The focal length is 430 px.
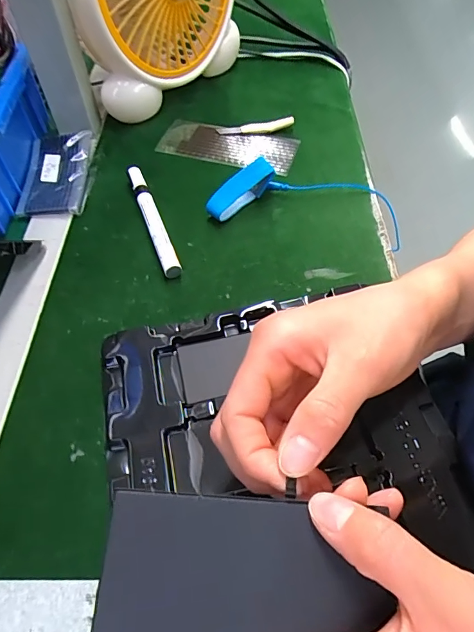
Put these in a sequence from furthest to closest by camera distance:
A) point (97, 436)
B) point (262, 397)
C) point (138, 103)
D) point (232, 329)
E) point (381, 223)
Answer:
point (138, 103)
point (381, 223)
point (232, 329)
point (97, 436)
point (262, 397)

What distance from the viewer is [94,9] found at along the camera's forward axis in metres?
0.39

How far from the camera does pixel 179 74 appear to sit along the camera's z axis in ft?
1.64

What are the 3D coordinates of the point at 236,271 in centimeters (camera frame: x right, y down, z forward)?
(-0.1, -3.9, 37.3)

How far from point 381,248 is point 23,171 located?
1.171 ft

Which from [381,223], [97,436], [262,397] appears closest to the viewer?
[262,397]

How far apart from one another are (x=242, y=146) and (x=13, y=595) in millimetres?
441

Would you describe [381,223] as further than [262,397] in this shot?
Yes

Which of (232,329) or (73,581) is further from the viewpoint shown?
(232,329)

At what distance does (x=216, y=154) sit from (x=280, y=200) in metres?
0.10

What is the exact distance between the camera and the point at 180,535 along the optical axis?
0.517 feet

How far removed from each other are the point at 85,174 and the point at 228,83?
239mm

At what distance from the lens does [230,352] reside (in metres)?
0.33

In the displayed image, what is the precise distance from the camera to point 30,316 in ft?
1.15

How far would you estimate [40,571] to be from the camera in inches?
9.77

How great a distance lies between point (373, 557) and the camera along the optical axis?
14.5cm

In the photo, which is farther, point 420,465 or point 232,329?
point 232,329

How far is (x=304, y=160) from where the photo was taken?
0.47 metres

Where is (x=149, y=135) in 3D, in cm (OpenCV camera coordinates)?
(-10.0, -20.7, 49.0)

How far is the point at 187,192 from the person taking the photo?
421mm

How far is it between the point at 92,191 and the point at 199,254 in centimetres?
13.6

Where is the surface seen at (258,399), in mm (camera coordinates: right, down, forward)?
(10, 37, 191)

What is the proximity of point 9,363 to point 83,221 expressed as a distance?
0.15 m
